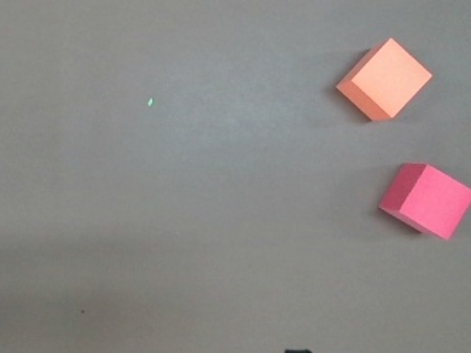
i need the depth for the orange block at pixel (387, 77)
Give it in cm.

Estimated at 58.0 centimetres.

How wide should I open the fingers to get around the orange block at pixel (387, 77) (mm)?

I'd put it at 74 millimetres.

